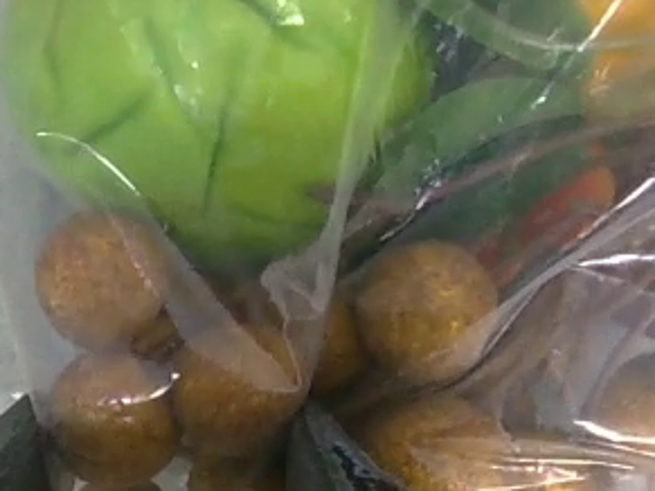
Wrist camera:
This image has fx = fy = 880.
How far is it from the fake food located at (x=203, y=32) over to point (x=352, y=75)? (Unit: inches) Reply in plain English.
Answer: A string stretched from the fake food located at (x=203, y=32) to point (x=352, y=75) would measure 0.9in.
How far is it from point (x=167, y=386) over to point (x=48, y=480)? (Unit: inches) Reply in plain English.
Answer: A string stretched from point (x=167, y=386) to point (x=48, y=480) would measure 0.9in.
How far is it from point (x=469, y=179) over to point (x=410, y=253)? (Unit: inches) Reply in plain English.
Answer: A string stretched from point (x=469, y=179) to point (x=410, y=253) would measure 0.8in.
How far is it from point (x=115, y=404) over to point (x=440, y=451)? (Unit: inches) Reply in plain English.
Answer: A string stretched from point (x=115, y=404) to point (x=440, y=451) would measure 2.2in.
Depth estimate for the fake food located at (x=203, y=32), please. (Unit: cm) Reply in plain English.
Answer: The fake food located at (x=203, y=32) has a depth from the camera of 12.6cm.
